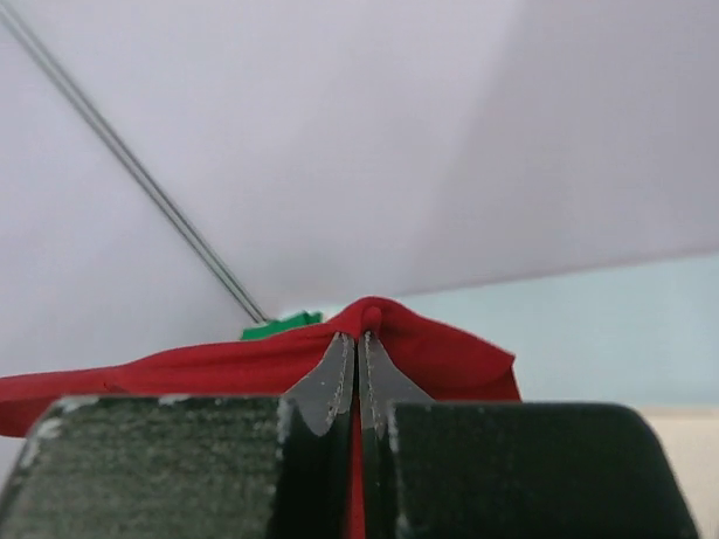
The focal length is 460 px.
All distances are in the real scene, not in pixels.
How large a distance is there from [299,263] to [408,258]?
287mm

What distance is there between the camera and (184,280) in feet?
3.675

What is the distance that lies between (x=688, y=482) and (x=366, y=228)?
2.301 ft

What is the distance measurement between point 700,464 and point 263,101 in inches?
34.14

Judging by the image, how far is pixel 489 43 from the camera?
675mm

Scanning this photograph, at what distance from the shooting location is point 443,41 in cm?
68.8

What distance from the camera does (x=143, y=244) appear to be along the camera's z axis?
103.4cm

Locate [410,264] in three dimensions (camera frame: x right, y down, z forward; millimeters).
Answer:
(118, -12, 1059)

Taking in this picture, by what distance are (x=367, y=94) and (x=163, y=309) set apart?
2.231ft

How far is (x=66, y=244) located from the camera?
0.889 meters

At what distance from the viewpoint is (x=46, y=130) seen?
0.884m

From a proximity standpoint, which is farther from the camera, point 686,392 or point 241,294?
point 241,294

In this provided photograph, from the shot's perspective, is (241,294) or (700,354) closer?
(700,354)

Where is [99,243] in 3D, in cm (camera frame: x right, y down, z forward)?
(-55.3, -5.5, 94.9)

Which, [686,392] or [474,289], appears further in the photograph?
[474,289]

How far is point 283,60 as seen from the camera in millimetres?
775

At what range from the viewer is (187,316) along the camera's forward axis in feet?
3.650
